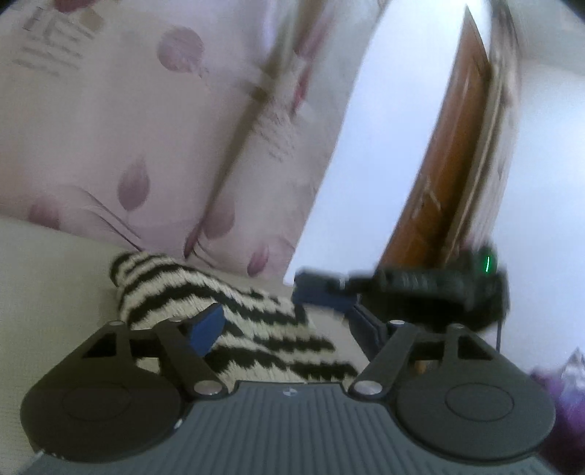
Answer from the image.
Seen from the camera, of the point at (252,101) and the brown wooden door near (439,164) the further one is the brown wooden door near (439,164).
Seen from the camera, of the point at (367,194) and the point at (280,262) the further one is the point at (367,194).
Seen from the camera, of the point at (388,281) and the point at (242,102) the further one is the point at (242,102).
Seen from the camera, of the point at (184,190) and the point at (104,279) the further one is the point at (184,190).
